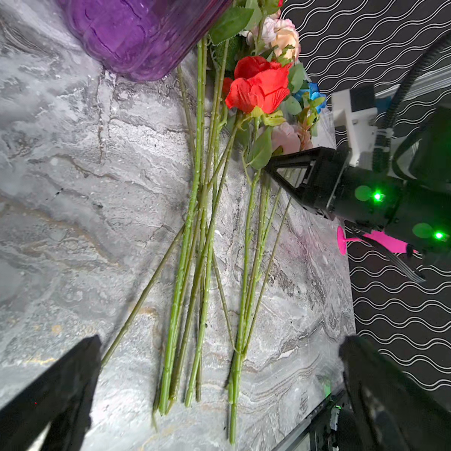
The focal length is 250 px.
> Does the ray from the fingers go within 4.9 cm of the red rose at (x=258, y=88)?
no
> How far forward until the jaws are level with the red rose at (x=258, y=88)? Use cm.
Close to 23 cm.
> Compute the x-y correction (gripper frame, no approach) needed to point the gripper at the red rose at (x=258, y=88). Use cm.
Go 4 cm right and 8 cm up.
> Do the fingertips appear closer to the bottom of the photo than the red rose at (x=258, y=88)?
Yes.
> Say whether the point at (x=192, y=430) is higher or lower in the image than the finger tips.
The point at (x=192, y=430) is lower in the image.
